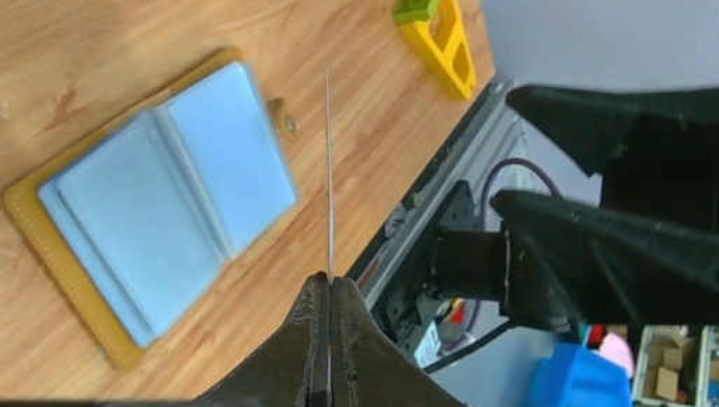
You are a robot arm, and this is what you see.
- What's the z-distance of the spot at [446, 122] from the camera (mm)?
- The camera is 607 mm from the spot at [446, 122].
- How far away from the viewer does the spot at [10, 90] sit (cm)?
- About 24.5 cm from the camera.
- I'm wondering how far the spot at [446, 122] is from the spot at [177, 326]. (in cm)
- Roughly 37.0 cm in a straight line.
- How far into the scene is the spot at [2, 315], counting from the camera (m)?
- Somewhere near 0.241 m.
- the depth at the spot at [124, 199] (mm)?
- Its depth is about 278 mm.
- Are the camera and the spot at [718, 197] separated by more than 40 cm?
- no
